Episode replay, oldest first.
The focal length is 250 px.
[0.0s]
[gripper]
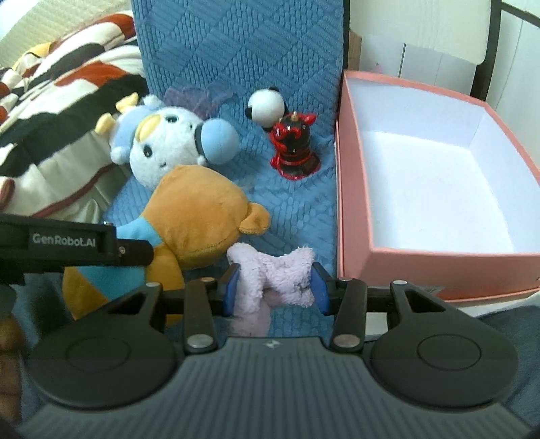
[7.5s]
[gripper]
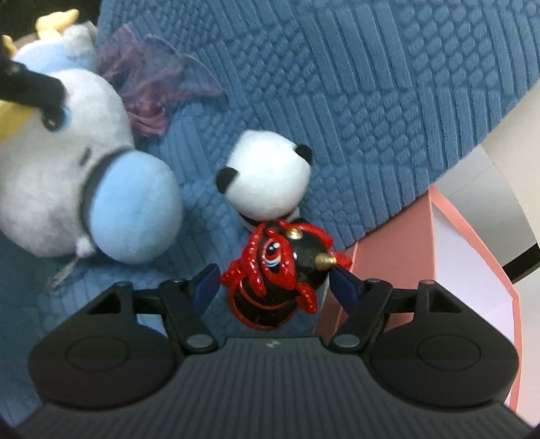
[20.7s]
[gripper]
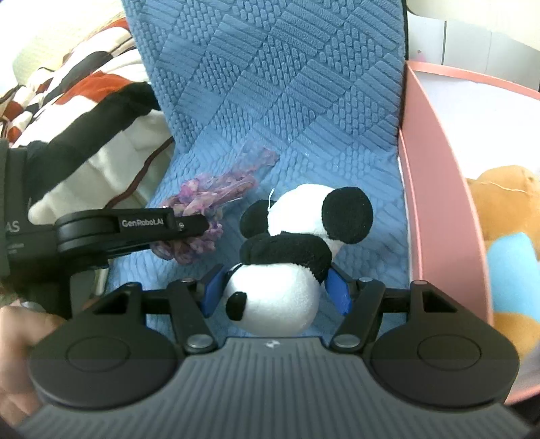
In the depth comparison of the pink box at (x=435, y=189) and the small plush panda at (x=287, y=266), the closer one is the small plush panda.
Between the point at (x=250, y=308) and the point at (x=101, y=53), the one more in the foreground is the point at (x=250, y=308).
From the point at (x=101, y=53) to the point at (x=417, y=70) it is 27.6 inches.
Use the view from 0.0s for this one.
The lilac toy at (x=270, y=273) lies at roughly 5.3 inches from the camera.
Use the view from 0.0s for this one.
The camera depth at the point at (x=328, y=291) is 4.0 inches.
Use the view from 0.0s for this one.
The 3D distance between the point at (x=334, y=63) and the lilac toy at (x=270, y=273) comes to 12.7 inches.
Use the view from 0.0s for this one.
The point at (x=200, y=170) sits 9.2 inches from the camera.
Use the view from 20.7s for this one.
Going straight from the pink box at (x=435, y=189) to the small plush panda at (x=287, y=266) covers 5.3 inches.
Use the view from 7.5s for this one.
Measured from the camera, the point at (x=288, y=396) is 1.6 inches away.
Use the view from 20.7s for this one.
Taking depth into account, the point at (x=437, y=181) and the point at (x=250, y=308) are 6.2 inches apart.
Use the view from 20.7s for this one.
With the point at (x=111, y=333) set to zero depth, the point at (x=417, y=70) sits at 7.1 inches.
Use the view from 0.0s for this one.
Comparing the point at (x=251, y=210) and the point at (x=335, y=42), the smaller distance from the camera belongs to the point at (x=251, y=210).
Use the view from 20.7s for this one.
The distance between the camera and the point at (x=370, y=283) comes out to 3.6 inches.
